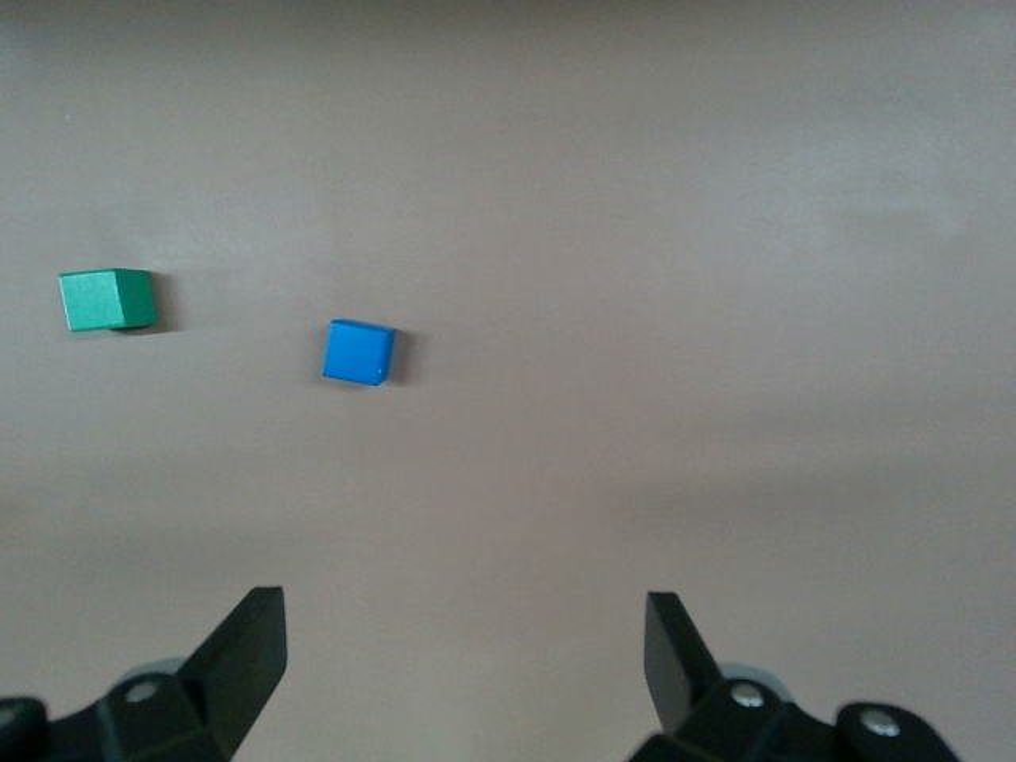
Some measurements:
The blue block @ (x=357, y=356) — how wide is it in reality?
5.3 centimeters
